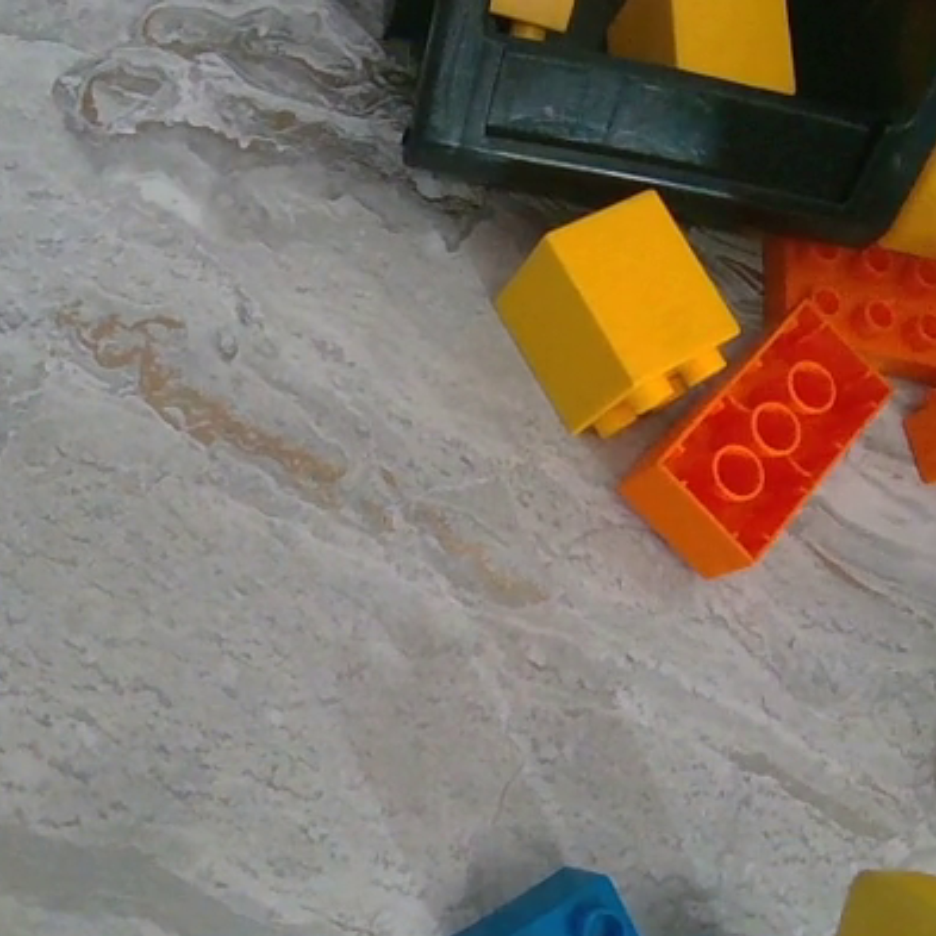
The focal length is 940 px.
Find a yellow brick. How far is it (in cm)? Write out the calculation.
Position in the image: (618, 308)
Endpoints: (561, 227), (668, 401)
Span in pixels = sqrt((668 - 561)^2 + (401 - 227)^2) = 204 px
True span: about 4.4 cm
Depth = focal length * true span / span in pixels = 940 * 4.4 / 204 = 20.3 cm
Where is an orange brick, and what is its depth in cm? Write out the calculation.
Position in the image: (756, 437)
Endpoints: (666, 543), (857, 352)
Span in pixels = sqrt((857 - 666)^2 + (543 - 352)^2) = 270 px
True span: about 6.7 cm
Depth = focal length * true span / span in pixels = 940 * 6.7 / 270 = 23.3 cm
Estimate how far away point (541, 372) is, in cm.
22.4
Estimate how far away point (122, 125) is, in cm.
21.7
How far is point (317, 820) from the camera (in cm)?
19.4
